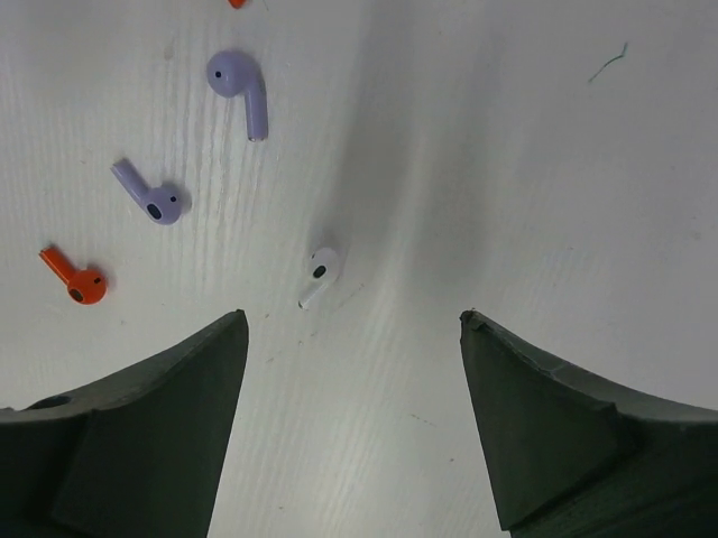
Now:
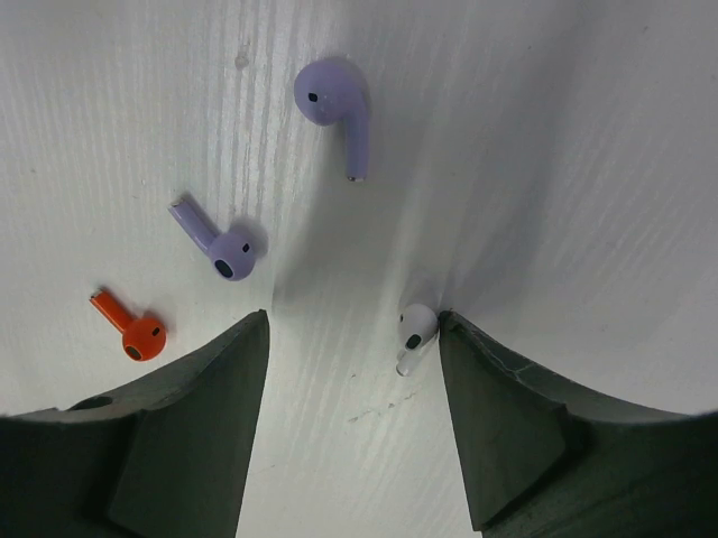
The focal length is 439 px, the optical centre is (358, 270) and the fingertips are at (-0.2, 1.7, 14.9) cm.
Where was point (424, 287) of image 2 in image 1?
[328, 234]
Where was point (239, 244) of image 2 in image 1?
[167, 195]
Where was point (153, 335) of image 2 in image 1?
[95, 283]
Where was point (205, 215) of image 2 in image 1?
[141, 175]
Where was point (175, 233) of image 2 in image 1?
[115, 191]
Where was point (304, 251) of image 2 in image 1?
[221, 202]
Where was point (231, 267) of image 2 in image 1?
[160, 210]
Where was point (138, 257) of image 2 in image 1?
[83, 213]
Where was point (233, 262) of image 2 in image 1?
[162, 207]
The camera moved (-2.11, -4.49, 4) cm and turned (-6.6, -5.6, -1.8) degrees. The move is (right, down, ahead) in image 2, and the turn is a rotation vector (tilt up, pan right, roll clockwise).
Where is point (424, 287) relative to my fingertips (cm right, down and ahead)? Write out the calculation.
In image 1: (328, 234)
Lens distortion: small
With the camera's turn undone = (328, 234) rotated by (6.6, 5.6, 1.8) degrees = (373, 182)
Parallax in y = 182 - 287 = -105 px
Pixels from centre = 182 - 270 = -88 px
Depth = (focal length · move down - pixels from centre · move ahead) / parallax = (439 · (-4.49) - (-88) · 4) / (-105) = (-1971.11 - (-352)) / (-105) = -1619.11 / (-105) = 15.4 cm
Right of the camera = (x - centre x) · depth / focal length = (424 - 358) · 15.4 / 439 = 2.3 cm
Down from the camera = (y - centre y) · depth / focal length = (287 - 270) · 15.4 / 439 = 0.6 cm
Offset = (right, down, depth) - fingertips = (2.3, 0.6, 15.4) - (-0.2, 1.7, 14.9) = (2.5, -1.1, 0.5) cm
Between the fingers? maybe
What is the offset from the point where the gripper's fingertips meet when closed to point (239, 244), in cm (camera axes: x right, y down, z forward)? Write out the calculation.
In image 1: (167, 195)
Lens distortion: small
With the camera's turn undone = (167, 195) rotated by (6.6, 5.6, 1.8) degrees = (215, 140)
Parallax in y = 140 - 244 = -104 px
Pixels from centre = 140 - 270 = -130 px
Depth = (focal length · move down - pixels from centre · move ahead) / parallax = (439 · (-4.49) - (-130) · 4) / (-104) = (-1971.11 - (-520)) / (-104) = -1451.11 / (-104) = 14.0 cm
Right of the camera = (x - centre x) · depth / focal length = (239 - 358) · 14.0 / 439 = -3.8 cm
Down from the camera = (y - centre y) · depth / focal length = (244 - 270) · 14.0 / 439 = -0.8 cm
Offset = (right, down, depth) - fingertips = (-3.8, -0.8, 14.0) - (-0.2, 1.7, 14.9) = (-3.6, -2.5, -0.9) cm
Between the fingers? no
